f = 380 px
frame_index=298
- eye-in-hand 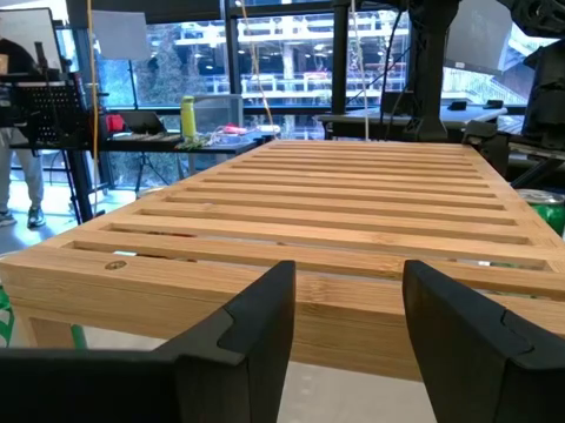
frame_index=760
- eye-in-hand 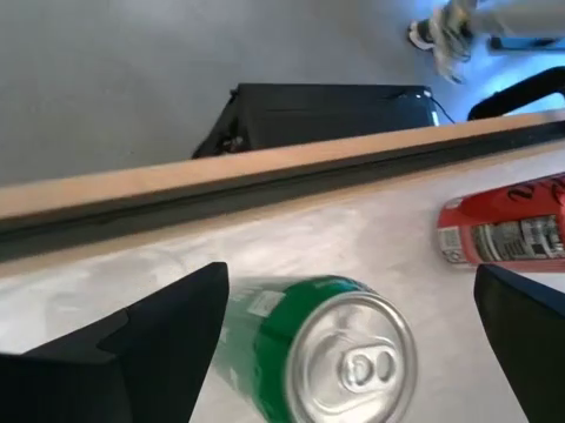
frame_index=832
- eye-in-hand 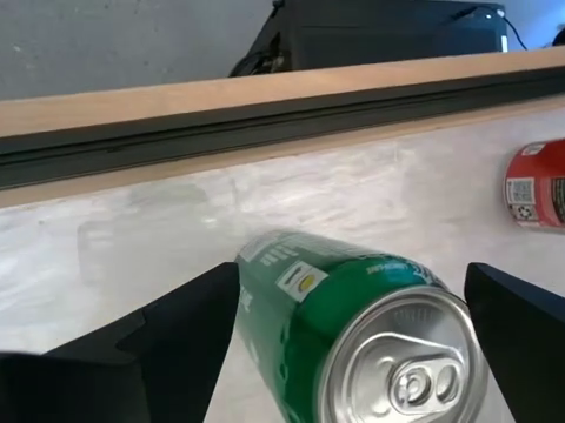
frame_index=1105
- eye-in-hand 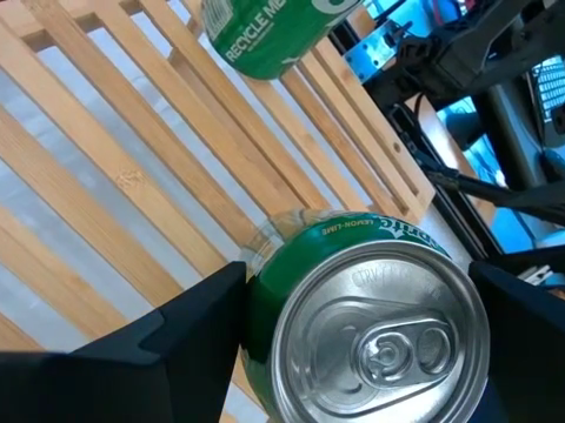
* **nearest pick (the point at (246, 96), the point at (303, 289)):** the point at (303, 289)
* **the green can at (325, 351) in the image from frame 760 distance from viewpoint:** 12.8 centimetres
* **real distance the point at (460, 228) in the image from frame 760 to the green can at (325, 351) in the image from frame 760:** 20.0 centimetres
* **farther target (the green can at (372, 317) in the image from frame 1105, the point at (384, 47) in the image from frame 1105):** the point at (384, 47) in the image from frame 1105
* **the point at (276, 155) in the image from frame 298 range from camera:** 39.6 centimetres
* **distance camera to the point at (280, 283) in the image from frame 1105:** 8.6 centimetres
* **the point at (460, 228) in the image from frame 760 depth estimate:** 28.2 centimetres
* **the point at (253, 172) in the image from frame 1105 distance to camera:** 22.0 centimetres
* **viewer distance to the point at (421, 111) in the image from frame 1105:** 64.7 centimetres
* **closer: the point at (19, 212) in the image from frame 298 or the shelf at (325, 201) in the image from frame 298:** the shelf at (325, 201) in the image from frame 298
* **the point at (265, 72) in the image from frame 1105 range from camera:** 22.8 centimetres
